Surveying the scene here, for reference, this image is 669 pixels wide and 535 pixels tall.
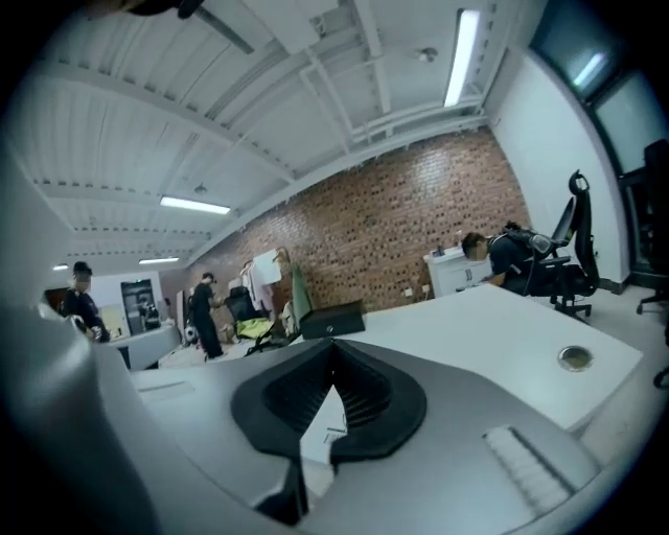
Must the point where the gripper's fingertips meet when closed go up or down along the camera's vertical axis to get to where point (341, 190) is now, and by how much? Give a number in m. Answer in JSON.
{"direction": "up", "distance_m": 1.181}

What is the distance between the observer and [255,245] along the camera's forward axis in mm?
3058

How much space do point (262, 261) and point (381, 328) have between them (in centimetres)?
236.7

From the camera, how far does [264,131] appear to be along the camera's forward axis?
1582 millimetres

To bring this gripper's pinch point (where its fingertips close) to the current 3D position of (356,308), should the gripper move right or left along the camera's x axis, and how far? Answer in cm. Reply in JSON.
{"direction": "right", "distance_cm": 8.4}

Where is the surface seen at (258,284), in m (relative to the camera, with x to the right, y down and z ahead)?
(-1.240, 0.358, 2.417)

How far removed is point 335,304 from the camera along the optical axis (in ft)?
8.217

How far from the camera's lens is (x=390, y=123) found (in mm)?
1643

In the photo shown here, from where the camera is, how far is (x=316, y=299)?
2629 mm

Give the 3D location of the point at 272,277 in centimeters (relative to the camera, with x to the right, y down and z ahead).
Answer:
(-99.4, 23.2, 240.9)

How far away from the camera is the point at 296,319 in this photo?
2.128 metres

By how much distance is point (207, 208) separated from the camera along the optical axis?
81.33 inches

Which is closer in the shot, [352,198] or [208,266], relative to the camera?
[352,198]

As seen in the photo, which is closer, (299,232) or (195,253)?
(299,232)

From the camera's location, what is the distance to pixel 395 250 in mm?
2111

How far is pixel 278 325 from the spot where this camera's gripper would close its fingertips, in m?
2.642

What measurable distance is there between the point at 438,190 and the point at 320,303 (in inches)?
97.93

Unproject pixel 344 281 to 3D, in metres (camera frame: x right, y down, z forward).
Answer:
(0.148, 0.290, 2.419)

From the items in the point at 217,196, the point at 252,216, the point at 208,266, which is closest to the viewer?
the point at 217,196

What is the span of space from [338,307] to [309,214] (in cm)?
222.3

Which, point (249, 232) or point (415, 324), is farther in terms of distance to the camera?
point (249, 232)

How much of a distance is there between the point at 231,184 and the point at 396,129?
9.408 ft

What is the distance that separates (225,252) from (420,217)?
4.194m

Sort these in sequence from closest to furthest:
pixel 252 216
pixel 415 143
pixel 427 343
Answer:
pixel 427 343, pixel 415 143, pixel 252 216

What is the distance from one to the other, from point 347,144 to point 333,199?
2.931 ft

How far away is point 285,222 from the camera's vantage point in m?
2.747

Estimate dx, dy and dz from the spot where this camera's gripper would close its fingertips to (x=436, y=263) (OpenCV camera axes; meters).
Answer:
(1.113, -0.042, 1.444)
